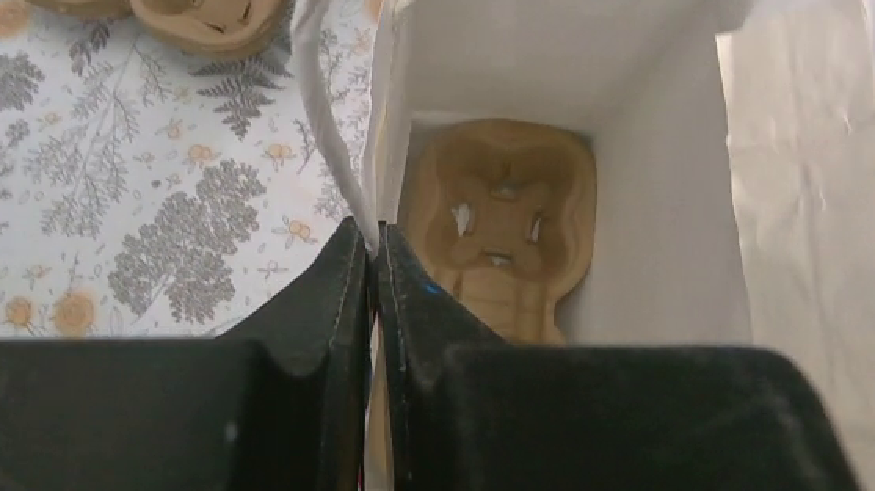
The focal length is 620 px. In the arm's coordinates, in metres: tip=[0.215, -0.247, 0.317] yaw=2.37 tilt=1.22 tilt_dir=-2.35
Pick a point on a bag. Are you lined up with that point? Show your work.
Bag: at (590, 21)
Where the gripper would land, going straight down: (368, 330)
Offset right in the image ≈ 0.088 m
Offset up in the image ≈ 0.103 m
Image right, in the arm's axes = (cos(yaw), sin(yaw)) = (cos(2.37), sin(2.37)) = (-0.717, 0.697)
Image up, in the arm's axes = (-sin(yaw), cos(yaw)) = (-0.697, -0.717)
Move = offset right × image right + offset up × image up = 0.088 × (-0.717, 0.697) + 0.103 × (-0.697, -0.717) = (-0.135, -0.013) m
Target = tip + move = (0.215, -0.247) + (-0.135, -0.013) = (0.080, -0.260) m
Length of the move = √((-0.135)² + (-0.013)²) = 0.136 m
Lined up (within 0.02 m)? 0.136 ≥ 0.02, so no
